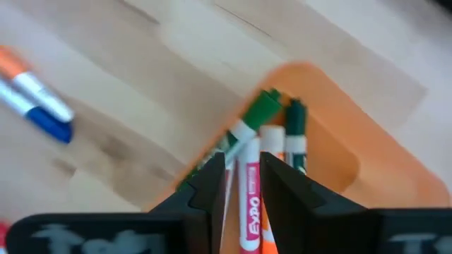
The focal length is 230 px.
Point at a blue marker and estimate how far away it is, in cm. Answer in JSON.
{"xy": [57, 129], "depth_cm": 19.0}
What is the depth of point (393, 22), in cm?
17.6
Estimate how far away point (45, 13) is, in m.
0.187
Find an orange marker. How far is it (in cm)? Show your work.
Pixel: (15, 69)
Edges: (25, 94), (38, 79)
Span in the image = sqrt((38 - 25)^2 + (94 - 79)^2) = 20 px
Physical span ≈ 1.6 cm
Depth = focal length * physical span / span in the image = 230 * 1.6 / 20 = 18.4 cm
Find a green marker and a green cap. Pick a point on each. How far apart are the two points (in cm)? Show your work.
Green marker: pixel (265, 106), depth ≈ 16.7 cm
Green cap: pixel (295, 110), depth ≈ 17.4 cm
Offset across the image ≈ 2.4 cm
Depth offset = 17.4 - 16.7 = 0.7 cm
Total distance = sqrt(offset across the image^2 + depth offset^2) = sqrt(2.4^2 + 0.7^2) = 2.5 cm
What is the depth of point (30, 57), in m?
0.193
